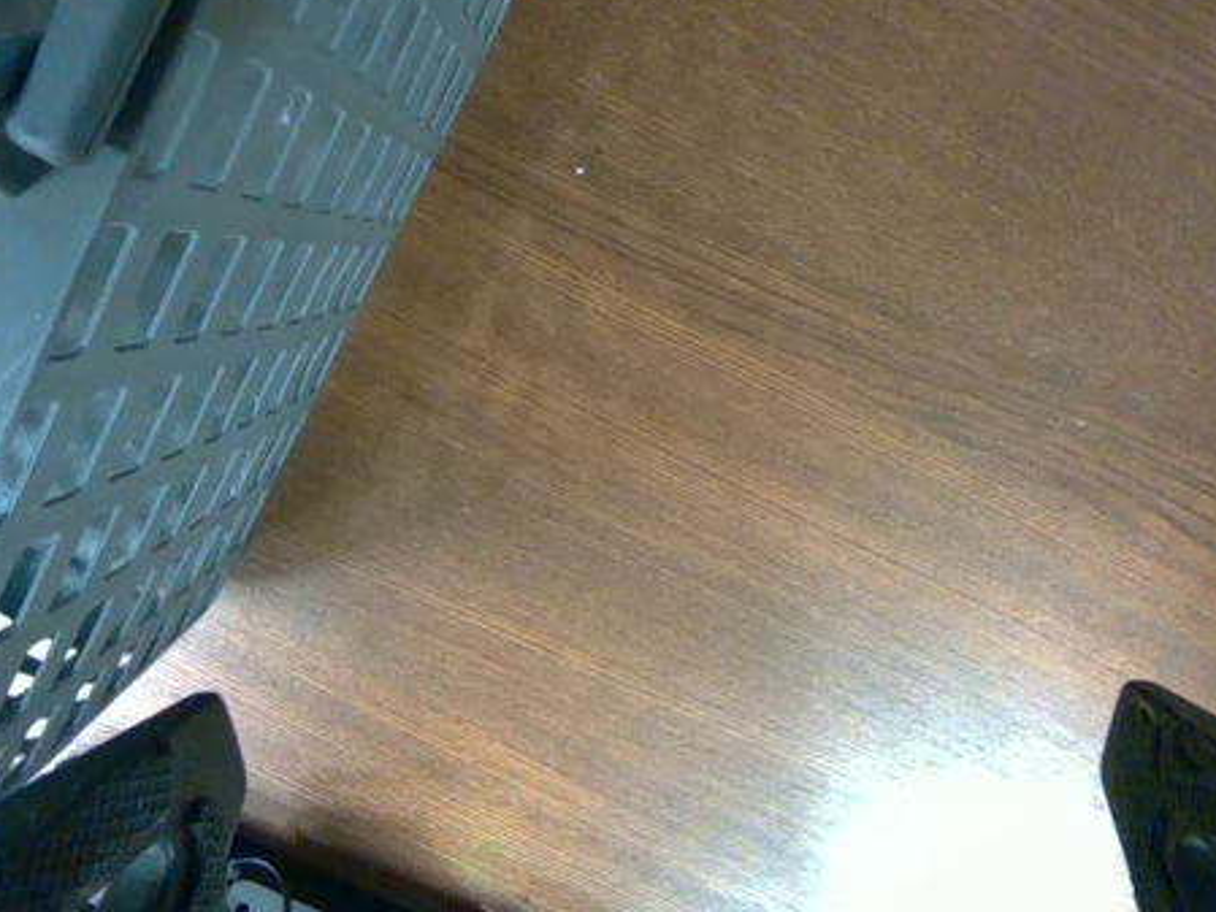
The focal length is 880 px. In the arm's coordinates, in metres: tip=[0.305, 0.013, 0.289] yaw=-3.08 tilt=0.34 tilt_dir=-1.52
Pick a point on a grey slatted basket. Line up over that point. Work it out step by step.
Grey slatted basket: at (150, 293)
Where the gripper would land: (678, 427)
Offset right in the picture: about -0.111 m
Offset up in the picture: about 0.051 m
Picture right, in the arm's axes = (cos(yaw), sin(yaw)) = (cos(-3.08), sin(-3.08)) = (-0.998, -0.062)
Picture up, in the arm's axes = (-sin(yaw), cos(yaw)) = (0.062, -0.998)
Move = offset right * picture right + offset up * picture up = -0.111 * (-0.998, -0.062) + 0.051 * (0.062, -0.998) = (0.114, -0.044) m
Goal = tip + move = (0.305, 0.013) + (0.114, -0.044) = (0.419, -0.031) m
Distance to move = sqrt(0.114^2 + (-0.044)^2) = 0.122 m
Lined up before moving (within 0.02 m)? 0.122 >= 0.02, so no
